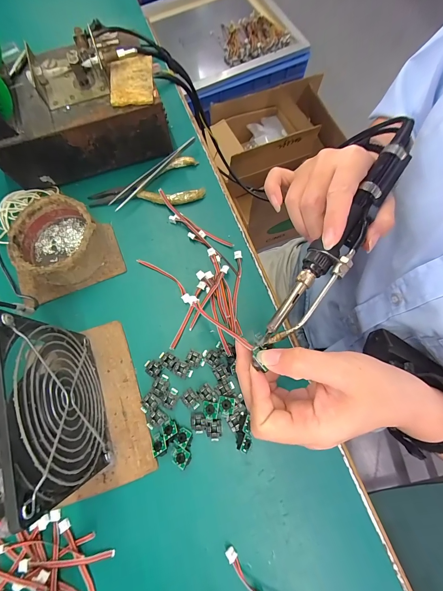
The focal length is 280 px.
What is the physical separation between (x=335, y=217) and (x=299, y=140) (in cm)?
72.4

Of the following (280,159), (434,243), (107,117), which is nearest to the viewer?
(434,243)

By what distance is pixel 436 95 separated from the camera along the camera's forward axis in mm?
279

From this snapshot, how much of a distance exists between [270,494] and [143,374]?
0.511 ft

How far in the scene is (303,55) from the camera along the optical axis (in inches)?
36.61

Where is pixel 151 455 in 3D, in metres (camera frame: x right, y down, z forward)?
(-0.063, 0.145, 0.253)

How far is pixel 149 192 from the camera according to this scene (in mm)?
321

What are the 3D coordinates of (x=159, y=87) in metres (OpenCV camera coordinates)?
(-0.084, -0.281, 0.378)

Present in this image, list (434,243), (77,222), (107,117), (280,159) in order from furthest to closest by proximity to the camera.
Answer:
(280,159) > (77,222) > (107,117) > (434,243)

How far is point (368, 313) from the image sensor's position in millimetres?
289

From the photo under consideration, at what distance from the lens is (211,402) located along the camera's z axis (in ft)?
0.84

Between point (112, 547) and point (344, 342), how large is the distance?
318 millimetres

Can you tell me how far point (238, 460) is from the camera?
0.828 ft

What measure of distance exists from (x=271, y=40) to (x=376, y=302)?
1027 mm

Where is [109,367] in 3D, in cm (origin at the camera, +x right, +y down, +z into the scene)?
(-11.0, 7.0, 27.4)

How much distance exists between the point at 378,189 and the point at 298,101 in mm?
885

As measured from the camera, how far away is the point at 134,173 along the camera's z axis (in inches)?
13.86

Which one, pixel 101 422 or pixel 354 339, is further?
pixel 354 339

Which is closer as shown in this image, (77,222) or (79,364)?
(79,364)

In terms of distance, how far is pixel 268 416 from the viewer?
6.96 inches

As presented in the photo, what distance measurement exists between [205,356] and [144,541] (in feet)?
0.53

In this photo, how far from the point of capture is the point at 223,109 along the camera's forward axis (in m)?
0.82
